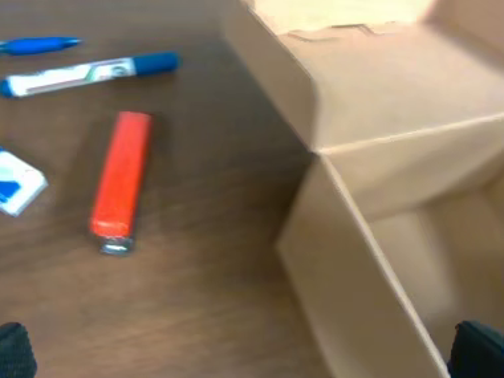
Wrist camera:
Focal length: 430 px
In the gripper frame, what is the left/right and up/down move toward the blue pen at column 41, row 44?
left 17.0 cm, then up 2.6 cm

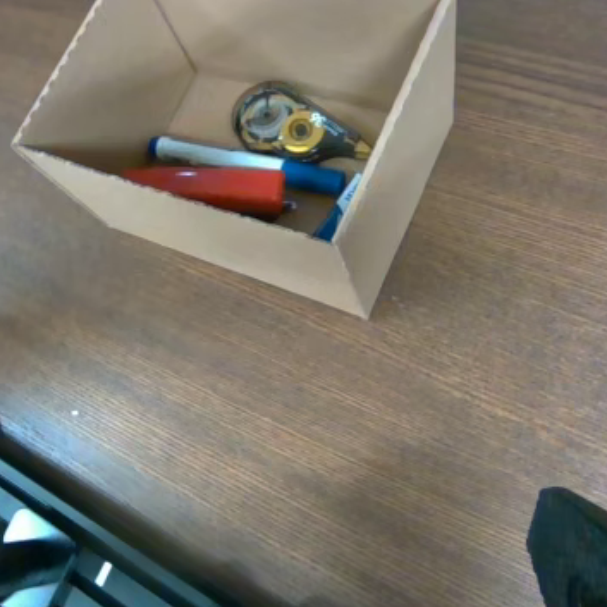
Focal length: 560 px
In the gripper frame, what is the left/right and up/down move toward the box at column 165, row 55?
left 6.9 cm, then up 6.9 cm

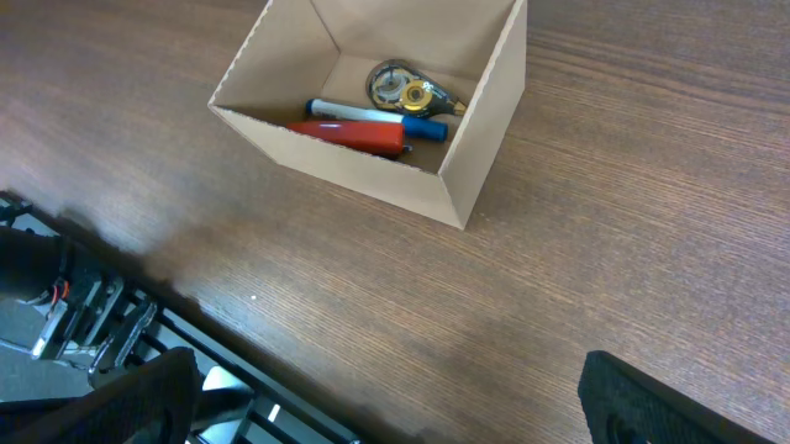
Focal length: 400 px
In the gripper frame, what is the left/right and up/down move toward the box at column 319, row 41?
left 6.9 cm, then up 6.9 cm

